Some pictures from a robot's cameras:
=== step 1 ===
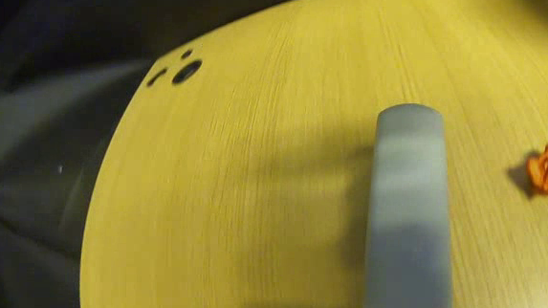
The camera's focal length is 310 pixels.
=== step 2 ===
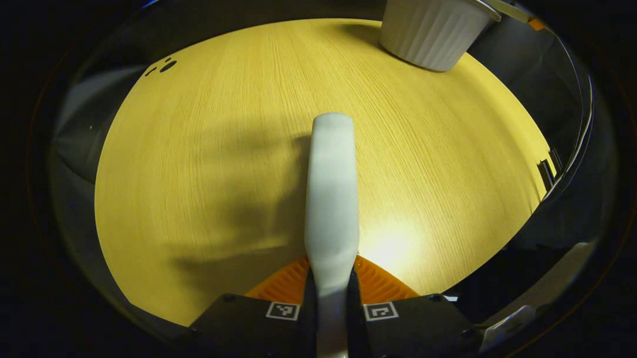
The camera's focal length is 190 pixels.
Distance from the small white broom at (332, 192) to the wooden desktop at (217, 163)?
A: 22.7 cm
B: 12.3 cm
B
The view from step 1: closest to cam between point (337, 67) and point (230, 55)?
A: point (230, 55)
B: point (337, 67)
B
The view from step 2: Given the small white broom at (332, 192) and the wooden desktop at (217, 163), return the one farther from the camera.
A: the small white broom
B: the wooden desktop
B
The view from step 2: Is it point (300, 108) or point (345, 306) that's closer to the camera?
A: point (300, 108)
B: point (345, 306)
B
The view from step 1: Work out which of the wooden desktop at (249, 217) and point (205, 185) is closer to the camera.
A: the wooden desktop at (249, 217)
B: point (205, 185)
A
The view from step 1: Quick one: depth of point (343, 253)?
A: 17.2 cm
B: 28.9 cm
A
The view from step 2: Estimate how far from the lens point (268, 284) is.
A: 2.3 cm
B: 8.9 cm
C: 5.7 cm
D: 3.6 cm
B
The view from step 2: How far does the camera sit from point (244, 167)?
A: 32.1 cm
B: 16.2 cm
B
